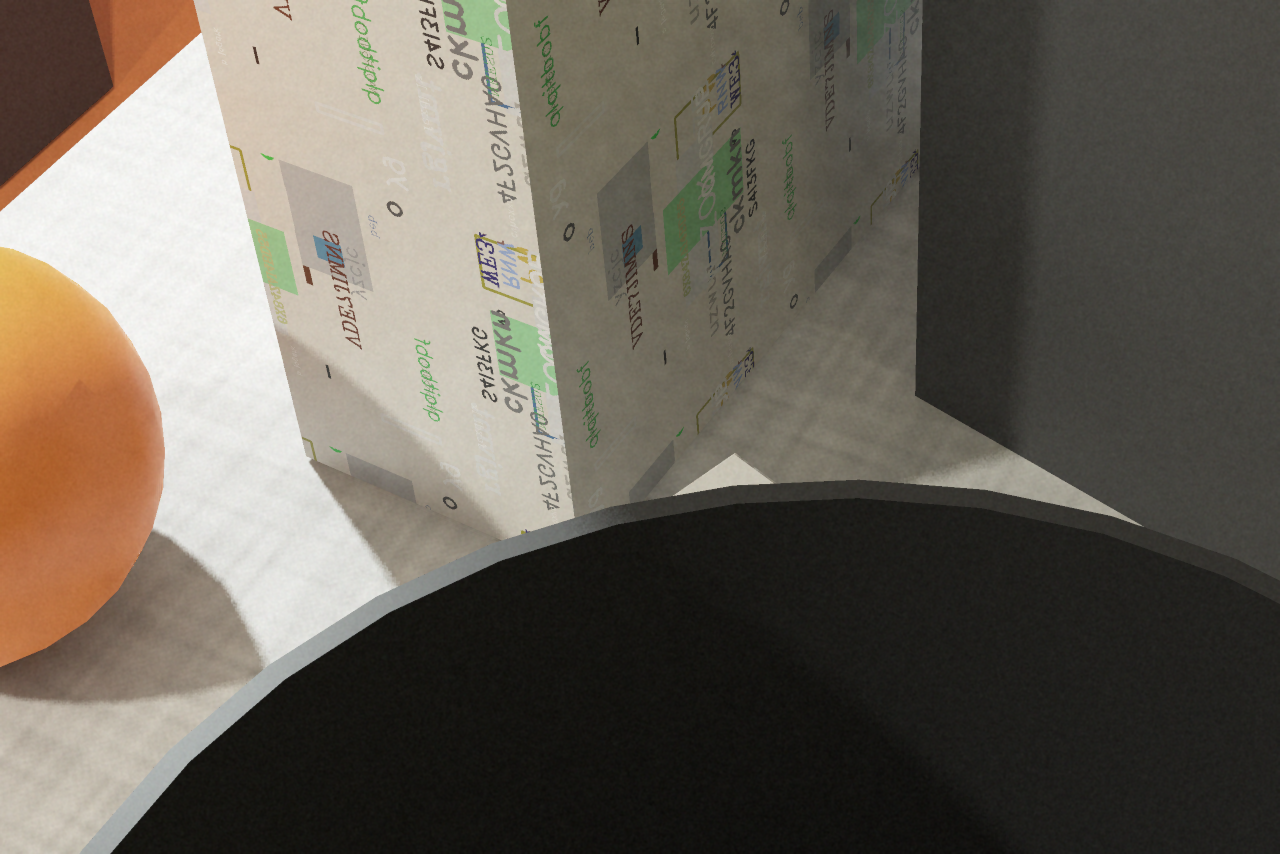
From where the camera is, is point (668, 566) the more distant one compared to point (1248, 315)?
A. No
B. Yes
A. No
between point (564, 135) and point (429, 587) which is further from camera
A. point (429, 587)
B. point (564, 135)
B. point (564, 135)
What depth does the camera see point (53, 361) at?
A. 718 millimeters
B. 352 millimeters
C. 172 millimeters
B. 352 millimeters
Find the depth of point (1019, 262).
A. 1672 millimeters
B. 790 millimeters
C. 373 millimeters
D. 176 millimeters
C. 373 millimeters
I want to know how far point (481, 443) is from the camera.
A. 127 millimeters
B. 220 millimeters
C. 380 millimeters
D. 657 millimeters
C. 380 millimeters
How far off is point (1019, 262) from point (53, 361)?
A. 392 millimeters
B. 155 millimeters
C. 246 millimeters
B. 155 millimeters
